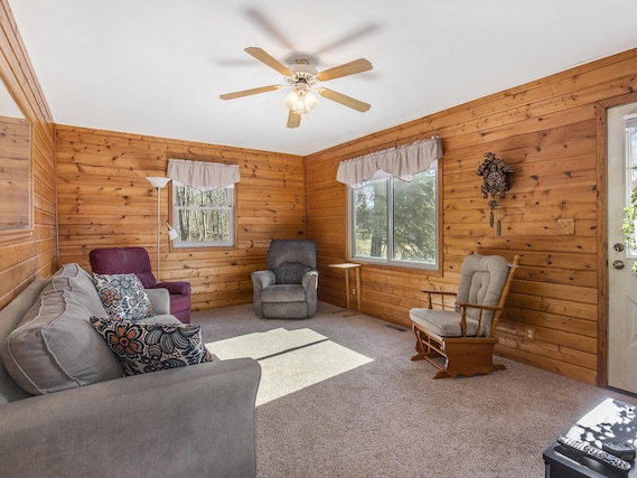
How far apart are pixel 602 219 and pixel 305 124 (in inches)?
122

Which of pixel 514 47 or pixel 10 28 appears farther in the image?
pixel 514 47

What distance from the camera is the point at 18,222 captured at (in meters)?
2.05

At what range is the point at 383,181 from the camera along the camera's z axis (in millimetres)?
4751

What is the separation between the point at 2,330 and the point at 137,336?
0.48 metres

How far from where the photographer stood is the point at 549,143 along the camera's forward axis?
2902 mm

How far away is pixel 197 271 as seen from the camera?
514cm

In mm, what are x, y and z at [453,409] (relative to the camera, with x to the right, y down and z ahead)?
(889, 1114, 2320)

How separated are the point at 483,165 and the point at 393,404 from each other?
2.23 metres

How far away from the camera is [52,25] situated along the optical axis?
2.23 m

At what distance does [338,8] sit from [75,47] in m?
1.84

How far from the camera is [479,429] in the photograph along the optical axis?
2085 mm

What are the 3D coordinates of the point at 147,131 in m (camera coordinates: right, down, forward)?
(-2.18, -1.37, 4.58)

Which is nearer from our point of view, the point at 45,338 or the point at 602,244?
the point at 45,338

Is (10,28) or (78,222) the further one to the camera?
(78,222)

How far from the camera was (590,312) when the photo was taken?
2655 mm

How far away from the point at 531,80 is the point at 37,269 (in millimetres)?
4258

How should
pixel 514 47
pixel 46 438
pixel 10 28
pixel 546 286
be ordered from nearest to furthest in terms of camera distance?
pixel 46 438, pixel 10 28, pixel 514 47, pixel 546 286

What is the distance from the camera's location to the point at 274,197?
19.0ft

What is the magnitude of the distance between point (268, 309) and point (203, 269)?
4.10 ft

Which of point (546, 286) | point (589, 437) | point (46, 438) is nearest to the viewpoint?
point (46, 438)

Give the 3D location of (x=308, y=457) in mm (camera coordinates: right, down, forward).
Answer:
(-51, 1141, 1867)

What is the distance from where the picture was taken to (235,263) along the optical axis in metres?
5.46
